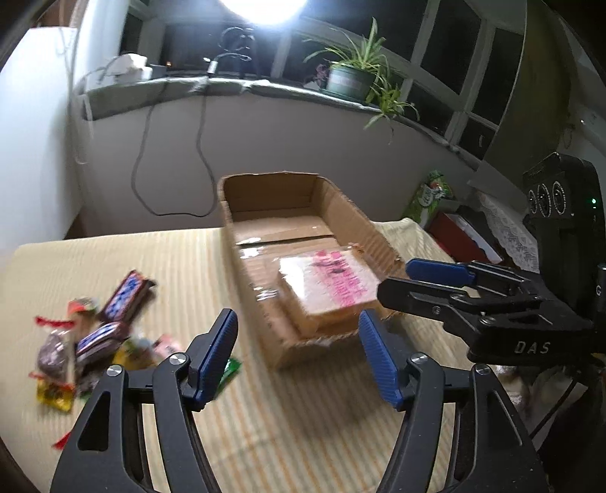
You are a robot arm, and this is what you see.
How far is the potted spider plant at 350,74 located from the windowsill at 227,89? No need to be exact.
35 centimetres.
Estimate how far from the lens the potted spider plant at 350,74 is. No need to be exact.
51 centimetres.
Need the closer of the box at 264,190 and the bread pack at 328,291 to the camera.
The bread pack.
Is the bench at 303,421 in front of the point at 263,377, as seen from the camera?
Yes.
